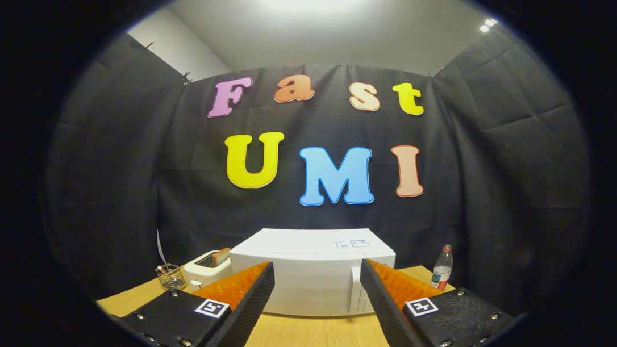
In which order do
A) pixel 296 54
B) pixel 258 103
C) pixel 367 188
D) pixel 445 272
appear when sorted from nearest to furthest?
pixel 445 272 < pixel 367 188 < pixel 258 103 < pixel 296 54

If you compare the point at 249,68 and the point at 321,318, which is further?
the point at 249,68

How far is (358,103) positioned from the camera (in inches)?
36.15

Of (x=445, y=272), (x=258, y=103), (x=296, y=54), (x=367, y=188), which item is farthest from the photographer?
(x=296, y=54)

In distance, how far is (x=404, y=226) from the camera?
758 mm

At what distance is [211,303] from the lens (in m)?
0.060

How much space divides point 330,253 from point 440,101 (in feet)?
3.677

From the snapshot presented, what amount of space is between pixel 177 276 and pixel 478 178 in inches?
50.99

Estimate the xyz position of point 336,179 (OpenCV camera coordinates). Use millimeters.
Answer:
(125, 29, 837)

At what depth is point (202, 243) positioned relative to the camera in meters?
0.799

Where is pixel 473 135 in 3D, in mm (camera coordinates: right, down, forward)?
(765, -235, 600)

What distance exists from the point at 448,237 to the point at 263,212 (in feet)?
3.083

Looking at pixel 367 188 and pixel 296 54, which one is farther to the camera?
pixel 296 54

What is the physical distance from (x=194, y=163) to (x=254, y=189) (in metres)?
0.406

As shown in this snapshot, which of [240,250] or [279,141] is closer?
[240,250]

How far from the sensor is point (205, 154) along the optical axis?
0.907 m

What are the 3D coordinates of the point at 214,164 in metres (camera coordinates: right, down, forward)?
(-0.497, -0.064, 0.898)

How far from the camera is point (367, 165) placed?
0.838 meters

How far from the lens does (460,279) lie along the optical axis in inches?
19.96

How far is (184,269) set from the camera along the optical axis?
1.219 ft

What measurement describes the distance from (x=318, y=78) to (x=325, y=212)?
2.825 ft

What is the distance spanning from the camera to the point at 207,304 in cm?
5.9

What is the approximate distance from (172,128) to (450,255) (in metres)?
1.484
